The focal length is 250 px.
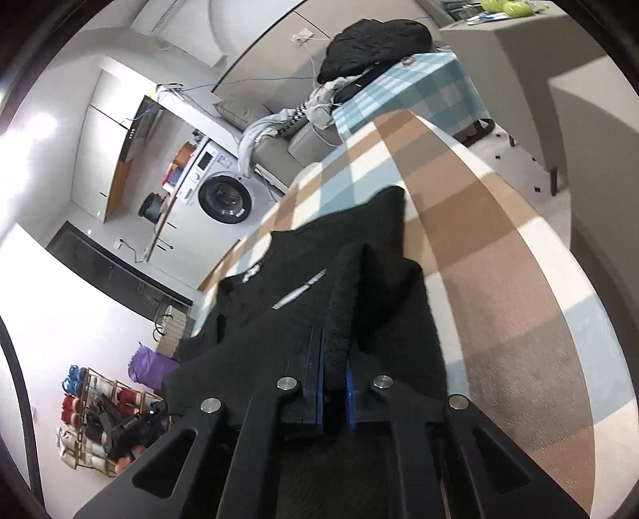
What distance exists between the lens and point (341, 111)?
3.481 ft

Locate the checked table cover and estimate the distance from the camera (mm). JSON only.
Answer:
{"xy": [499, 248], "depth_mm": 142}

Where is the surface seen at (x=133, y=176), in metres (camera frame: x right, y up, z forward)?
(-2.505, 1.251, 2.161)

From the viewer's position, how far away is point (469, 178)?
18.7cm

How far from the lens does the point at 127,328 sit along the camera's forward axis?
1.585 m

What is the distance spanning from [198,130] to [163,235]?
4.173ft

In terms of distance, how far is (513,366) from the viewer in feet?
0.337

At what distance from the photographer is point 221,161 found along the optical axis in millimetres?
1684

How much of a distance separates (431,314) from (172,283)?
338.6cm

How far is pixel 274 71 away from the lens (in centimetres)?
159.8

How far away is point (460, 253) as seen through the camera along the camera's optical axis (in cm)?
16.5

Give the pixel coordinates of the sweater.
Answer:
(319, 311)

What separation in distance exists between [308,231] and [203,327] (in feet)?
1.150

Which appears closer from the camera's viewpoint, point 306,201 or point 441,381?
point 441,381

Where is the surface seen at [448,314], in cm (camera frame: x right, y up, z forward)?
(7.9, -2.6, 15.1)

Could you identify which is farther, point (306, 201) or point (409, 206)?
point (306, 201)

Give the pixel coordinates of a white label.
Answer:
(297,293)

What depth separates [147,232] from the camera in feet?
8.409

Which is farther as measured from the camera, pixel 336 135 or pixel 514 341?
pixel 336 135

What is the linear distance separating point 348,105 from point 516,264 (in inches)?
50.14
